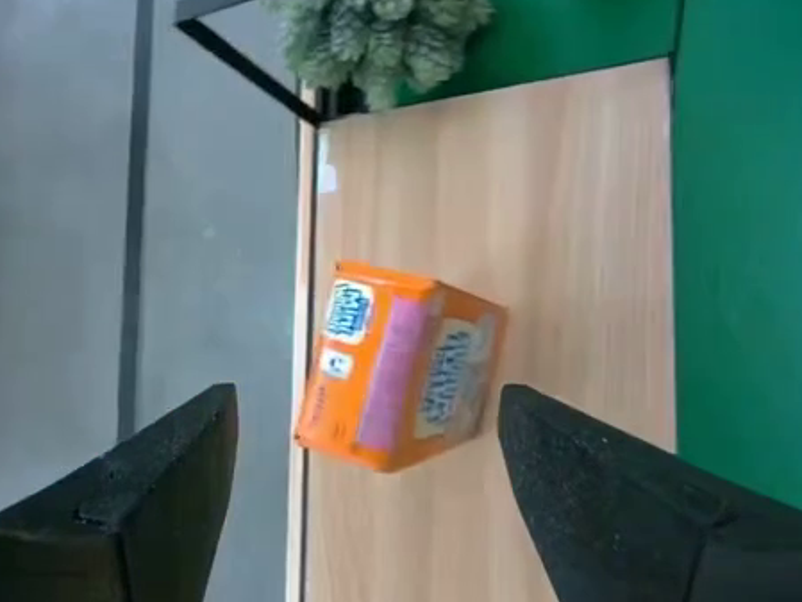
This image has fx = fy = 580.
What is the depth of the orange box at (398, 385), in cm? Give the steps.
True size ~ 6.9 cm
Endpoints: (377, 468), (427, 280)
Size in the image = sqrt((427 - 377)**2 + (468 - 280)**2) = 195 px
Distance = focal length * true size / size in the image = 580 * 6.9 / 195 = 20.5 cm
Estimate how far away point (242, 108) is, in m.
1.486
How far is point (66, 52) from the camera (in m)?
1.874
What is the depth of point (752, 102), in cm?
29.6
